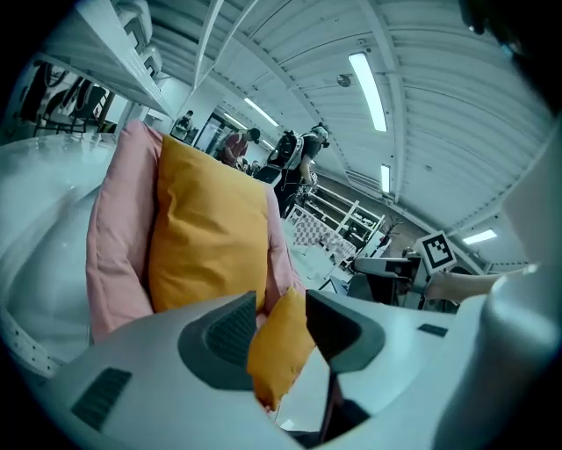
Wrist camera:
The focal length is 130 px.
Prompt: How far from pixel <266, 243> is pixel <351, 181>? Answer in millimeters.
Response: ~4845 millimeters.

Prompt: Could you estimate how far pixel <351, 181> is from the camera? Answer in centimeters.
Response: ~424 centimeters.

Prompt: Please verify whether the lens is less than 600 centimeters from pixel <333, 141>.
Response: Yes.

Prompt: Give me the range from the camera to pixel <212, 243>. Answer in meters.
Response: ~0.27 meters.

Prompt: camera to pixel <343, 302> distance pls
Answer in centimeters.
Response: ~7 centimeters.

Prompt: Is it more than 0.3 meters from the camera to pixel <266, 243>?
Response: Yes.

